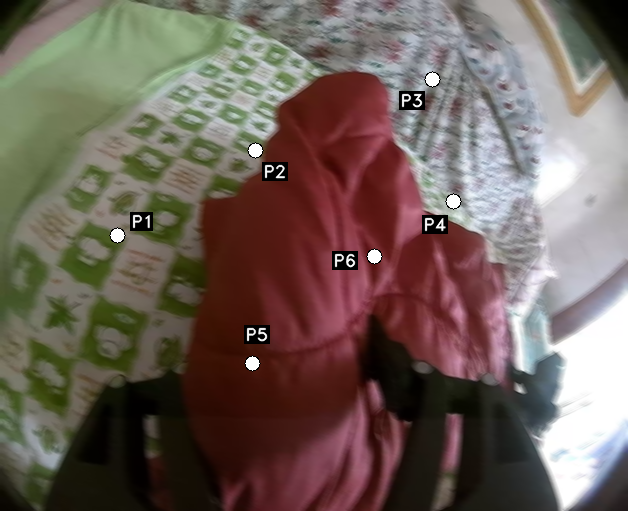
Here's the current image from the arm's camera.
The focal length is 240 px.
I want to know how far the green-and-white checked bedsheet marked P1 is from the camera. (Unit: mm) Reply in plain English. I'd estimate 138mm.
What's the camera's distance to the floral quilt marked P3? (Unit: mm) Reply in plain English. It's about 340mm away.
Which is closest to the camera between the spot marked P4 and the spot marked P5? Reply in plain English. It looks like the spot marked P5 is nearer.
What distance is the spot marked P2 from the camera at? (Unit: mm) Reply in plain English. That's 266mm.
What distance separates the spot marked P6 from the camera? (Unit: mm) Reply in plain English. It's about 117mm away.
